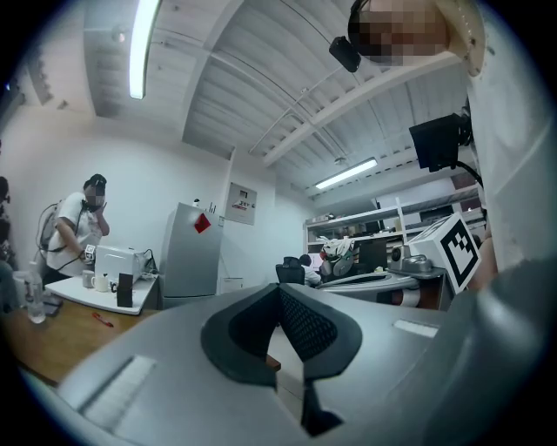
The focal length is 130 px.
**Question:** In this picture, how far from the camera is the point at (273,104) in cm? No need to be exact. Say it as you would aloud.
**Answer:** one hundred thirty-eight centimetres

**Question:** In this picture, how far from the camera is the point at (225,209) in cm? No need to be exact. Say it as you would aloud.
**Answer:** one hundred seventy-seven centimetres

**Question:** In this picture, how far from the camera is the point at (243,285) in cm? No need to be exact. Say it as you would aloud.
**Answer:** one hundred seventy-two centimetres

